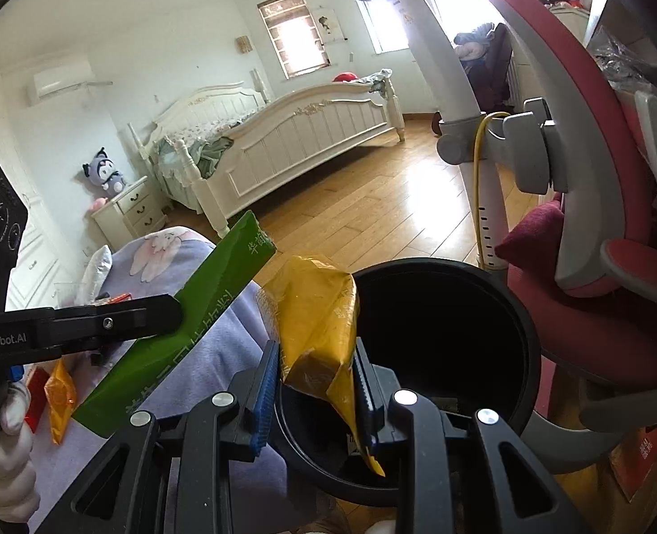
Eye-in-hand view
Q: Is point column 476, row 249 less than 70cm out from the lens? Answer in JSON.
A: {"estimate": false}
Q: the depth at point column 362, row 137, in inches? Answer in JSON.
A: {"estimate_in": 81.3}
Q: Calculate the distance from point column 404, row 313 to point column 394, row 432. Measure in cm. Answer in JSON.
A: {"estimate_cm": 30.5}
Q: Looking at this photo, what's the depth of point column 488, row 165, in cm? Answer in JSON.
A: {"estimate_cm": 37.2}
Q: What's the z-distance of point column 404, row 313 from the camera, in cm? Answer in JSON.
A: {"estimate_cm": 35.8}
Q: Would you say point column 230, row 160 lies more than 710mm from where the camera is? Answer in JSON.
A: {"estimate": true}
